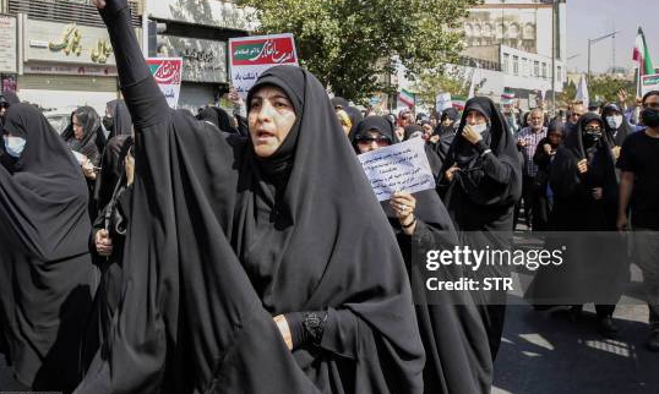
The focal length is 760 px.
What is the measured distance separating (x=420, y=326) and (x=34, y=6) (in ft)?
65.9

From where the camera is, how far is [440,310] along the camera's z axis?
128 inches

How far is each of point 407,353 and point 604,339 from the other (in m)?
3.84

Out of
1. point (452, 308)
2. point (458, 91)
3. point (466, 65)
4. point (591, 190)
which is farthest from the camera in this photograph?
point (466, 65)

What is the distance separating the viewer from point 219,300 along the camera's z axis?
81.0 inches

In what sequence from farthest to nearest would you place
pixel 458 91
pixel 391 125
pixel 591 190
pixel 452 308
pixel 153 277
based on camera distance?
1. pixel 458 91
2. pixel 591 190
3. pixel 391 125
4. pixel 452 308
5. pixel 153 277

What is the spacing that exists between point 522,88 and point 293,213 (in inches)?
2667

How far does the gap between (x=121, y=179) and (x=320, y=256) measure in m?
1.67

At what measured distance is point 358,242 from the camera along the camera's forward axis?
2.21m

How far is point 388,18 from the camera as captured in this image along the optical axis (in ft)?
64.0

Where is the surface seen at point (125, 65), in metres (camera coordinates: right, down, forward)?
(-0.56, -0.36, 2.10)

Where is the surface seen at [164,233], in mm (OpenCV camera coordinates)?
(-452, 99, 2096)

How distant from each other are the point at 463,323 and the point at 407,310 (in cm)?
138

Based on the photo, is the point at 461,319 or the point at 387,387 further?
the point at 461,319

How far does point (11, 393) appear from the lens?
452cm

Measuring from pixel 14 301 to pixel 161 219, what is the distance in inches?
110

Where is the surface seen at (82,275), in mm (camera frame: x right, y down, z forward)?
(-1490, 477, 4618)

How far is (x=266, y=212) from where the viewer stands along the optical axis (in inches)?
87.7

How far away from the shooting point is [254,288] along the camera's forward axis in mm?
2207

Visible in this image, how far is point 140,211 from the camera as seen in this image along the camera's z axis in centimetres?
213

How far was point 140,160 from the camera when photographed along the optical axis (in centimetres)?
214

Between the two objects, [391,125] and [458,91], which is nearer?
[391,125]

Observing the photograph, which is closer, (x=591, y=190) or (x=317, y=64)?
(x=591, y=190)
